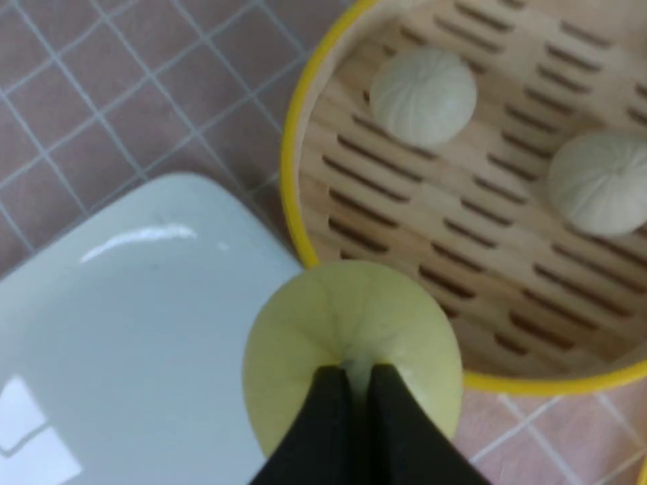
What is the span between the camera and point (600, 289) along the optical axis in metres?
0.30

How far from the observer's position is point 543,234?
0.31 m

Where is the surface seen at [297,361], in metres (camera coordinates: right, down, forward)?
(-0.005, 0.023, 0.120)

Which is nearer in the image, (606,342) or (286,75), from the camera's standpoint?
(606,342)

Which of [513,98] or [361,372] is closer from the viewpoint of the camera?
[361,372]

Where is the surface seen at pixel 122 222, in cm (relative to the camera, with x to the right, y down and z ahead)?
(-11.4, -1.1, 35.0)

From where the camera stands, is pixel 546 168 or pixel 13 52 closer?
pixel 546 168

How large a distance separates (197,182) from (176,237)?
0.120ft

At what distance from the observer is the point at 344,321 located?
0.392 ft

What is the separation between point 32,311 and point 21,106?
12.8 centimetres

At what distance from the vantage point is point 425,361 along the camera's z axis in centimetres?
11.9

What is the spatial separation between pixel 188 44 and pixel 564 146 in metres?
0.23

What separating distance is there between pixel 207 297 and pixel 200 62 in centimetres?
14.4

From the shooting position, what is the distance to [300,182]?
323 mm

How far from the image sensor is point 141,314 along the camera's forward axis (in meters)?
0.35

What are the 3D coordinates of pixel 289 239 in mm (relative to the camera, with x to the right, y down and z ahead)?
(-20, -2, 351)

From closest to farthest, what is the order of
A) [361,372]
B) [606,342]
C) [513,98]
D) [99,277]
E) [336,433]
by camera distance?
[336,433]
[361,372]
[606,342]
[513,98]
[99,277]

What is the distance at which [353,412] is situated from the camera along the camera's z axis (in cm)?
10.4

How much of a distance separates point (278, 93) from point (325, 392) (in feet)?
0.95

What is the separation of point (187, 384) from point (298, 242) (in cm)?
11.5

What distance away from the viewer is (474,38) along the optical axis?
0.33 metres

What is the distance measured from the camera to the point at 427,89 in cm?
30.1

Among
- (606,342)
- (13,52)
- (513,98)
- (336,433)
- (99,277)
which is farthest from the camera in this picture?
(13,52)
